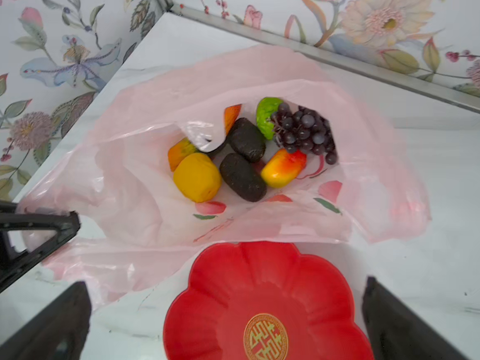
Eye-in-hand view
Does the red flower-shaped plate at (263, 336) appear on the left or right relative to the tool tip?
Right, I think.
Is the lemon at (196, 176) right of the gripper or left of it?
The lemon at (196, 176)? left.
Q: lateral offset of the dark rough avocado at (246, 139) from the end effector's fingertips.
Estimate: 1.3 inches to the right.
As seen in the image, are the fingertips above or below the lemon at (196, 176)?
In the image, the fingertips are below the lemon at (196, 176).
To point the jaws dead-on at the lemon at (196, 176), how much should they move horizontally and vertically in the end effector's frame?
In gripper coordinates, pointing the fingers straight at the lemon at (196, 176) calls for a shift of 1.9 inches to the left and 5.9 inches down.
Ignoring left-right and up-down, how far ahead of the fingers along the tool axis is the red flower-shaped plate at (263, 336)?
I'd say 6.6 inches.
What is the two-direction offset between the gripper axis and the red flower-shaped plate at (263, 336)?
Go 2.0 inches to the right and 11.9 inches down.
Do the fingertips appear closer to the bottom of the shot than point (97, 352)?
No.
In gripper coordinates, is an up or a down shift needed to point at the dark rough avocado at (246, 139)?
In gripper coordinates, the vertical direction toward the dark rough avocado at (246, 139) is down.
